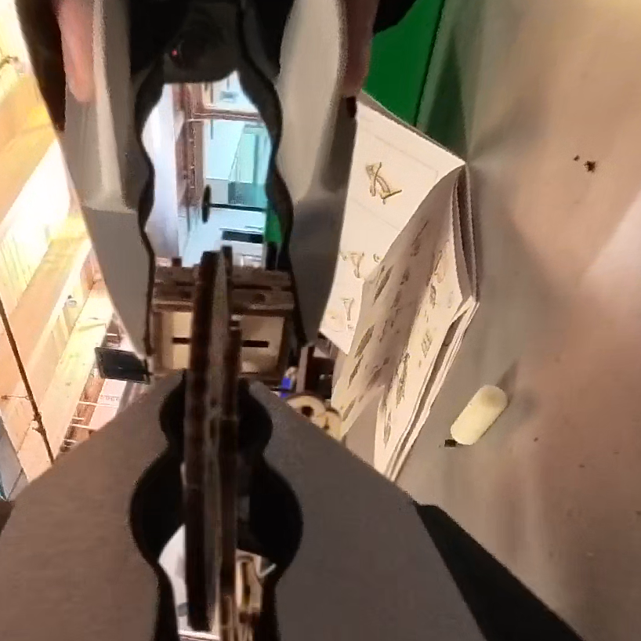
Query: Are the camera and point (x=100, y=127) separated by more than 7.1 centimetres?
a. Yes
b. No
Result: a
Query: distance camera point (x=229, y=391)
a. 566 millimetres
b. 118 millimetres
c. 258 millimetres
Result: b
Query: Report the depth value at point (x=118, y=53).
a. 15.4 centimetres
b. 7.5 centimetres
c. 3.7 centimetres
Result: a
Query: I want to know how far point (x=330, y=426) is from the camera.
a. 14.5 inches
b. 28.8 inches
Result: a
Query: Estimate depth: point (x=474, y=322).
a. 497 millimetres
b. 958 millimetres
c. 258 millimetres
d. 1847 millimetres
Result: c
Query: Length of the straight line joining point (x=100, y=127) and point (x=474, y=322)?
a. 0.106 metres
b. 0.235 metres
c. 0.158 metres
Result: c
